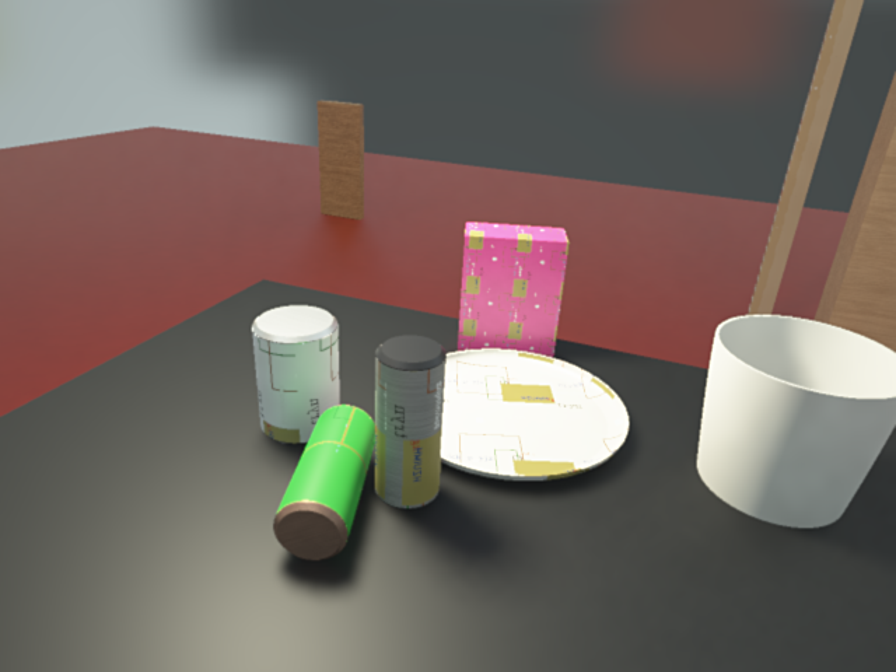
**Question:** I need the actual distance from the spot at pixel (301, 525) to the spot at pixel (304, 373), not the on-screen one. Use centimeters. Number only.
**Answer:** 15

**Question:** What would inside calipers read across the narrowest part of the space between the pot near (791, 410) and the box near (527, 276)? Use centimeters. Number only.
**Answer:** 20

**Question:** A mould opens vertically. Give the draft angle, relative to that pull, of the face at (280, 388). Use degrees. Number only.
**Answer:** 0

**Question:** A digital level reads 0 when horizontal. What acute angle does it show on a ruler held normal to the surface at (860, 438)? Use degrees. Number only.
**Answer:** 5

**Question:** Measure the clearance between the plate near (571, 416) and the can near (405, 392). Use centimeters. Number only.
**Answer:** 1

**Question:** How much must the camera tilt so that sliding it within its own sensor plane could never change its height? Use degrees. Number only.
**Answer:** 64

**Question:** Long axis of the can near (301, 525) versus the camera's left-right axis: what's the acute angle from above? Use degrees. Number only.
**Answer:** 86

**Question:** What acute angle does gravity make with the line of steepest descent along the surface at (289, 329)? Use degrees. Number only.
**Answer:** 89

